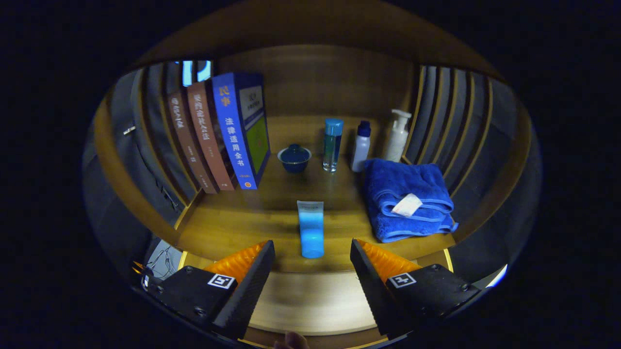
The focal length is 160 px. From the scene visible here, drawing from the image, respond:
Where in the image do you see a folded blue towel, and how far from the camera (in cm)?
[407,198], 20.8 cm

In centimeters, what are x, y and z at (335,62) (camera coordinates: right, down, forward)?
(4.7, -31.5, 26.6)

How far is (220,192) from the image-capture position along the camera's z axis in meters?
0.31

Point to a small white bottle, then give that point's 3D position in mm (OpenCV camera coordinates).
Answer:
(361,147), at (102, -85, 331)

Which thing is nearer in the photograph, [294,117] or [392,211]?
[392,211]

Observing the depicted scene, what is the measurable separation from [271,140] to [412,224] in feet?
1.31

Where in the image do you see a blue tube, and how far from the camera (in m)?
(311,229), 0.221 m

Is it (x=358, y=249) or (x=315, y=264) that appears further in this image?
(x=315, y=264)

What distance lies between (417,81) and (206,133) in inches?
19.83

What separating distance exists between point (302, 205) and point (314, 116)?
0.844 ft

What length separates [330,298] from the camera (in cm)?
16.0

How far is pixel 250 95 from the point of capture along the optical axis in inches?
9.32

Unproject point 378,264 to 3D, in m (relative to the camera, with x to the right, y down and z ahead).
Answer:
(0.046, 0.070, 0.094)

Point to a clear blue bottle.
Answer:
(333, 144)

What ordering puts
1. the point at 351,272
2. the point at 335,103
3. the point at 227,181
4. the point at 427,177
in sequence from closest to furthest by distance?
the point at 351,272, the point at 427,177, the point at 227,181, the point at 335,103

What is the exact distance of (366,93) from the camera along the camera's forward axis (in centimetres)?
32.3

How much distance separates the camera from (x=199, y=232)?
0.711ft

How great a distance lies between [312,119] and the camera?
1.241 feet

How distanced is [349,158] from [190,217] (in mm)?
433

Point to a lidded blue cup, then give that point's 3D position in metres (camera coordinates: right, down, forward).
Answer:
(294,158), at (-0.043, -0.056, 0.335)

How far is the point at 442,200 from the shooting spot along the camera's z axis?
0.21 m

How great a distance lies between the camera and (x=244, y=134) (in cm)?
24.2

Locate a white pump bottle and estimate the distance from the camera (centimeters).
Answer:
[398, 134], 31.2 centimeters
